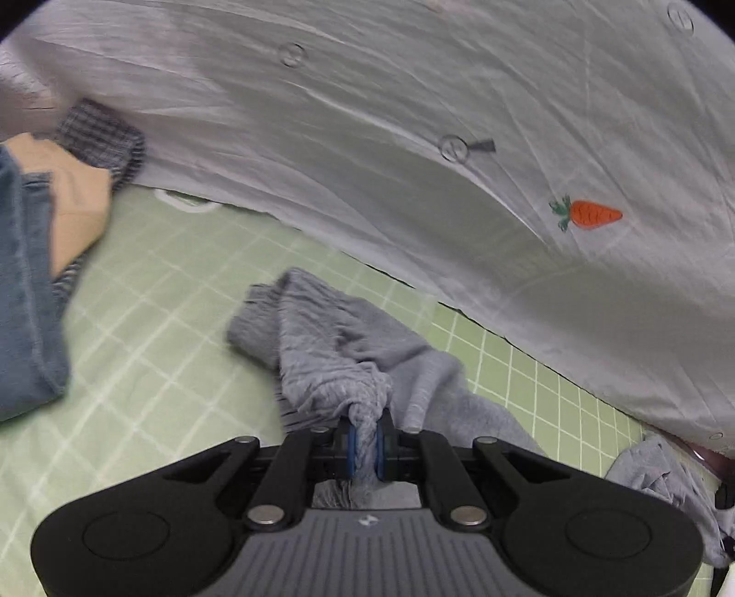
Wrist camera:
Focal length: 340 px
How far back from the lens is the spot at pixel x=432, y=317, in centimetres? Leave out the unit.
38.9
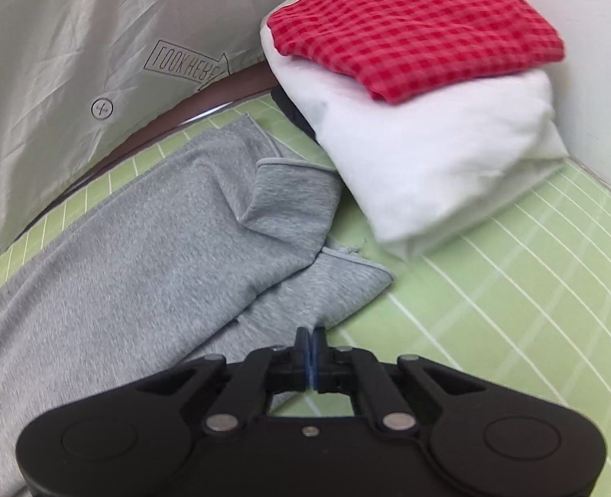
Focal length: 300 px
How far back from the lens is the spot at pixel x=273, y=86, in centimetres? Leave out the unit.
40.9
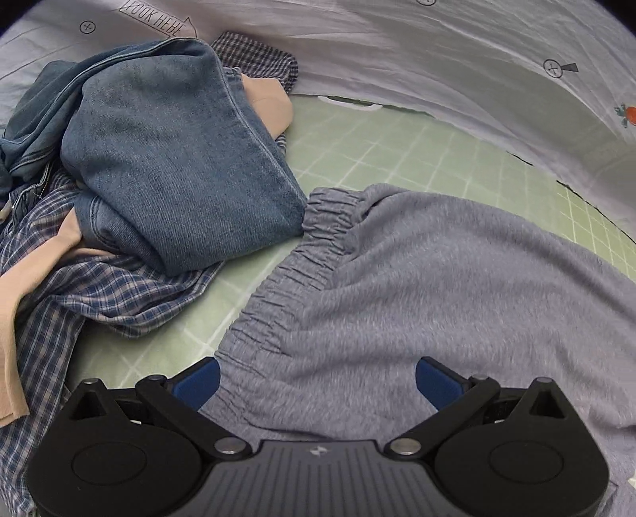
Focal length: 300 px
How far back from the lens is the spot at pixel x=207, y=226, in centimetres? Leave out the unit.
19.6
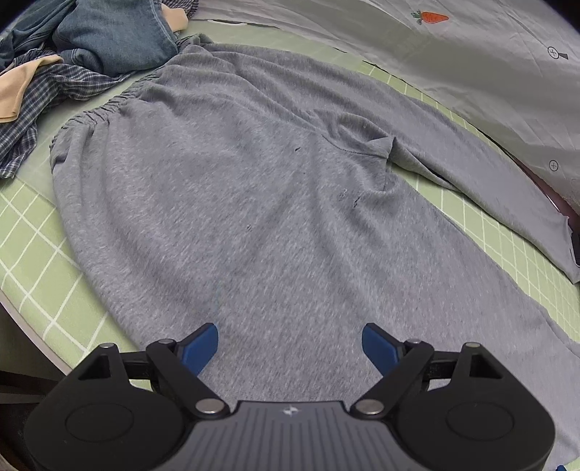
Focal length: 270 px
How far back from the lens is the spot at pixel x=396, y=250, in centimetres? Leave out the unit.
23.1
